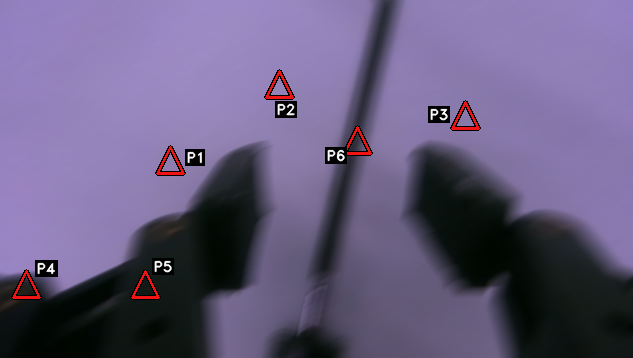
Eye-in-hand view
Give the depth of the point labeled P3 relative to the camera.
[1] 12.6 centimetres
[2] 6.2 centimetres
1
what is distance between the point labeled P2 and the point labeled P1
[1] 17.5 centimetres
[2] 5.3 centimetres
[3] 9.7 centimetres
2
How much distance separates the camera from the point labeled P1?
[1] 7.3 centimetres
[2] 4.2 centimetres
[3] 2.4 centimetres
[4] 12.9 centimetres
4
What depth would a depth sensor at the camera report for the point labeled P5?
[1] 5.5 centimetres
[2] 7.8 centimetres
1
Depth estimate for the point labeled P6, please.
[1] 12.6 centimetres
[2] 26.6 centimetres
1
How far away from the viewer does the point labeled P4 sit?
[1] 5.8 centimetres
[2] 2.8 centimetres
1
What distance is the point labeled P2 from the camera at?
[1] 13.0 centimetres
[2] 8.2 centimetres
1
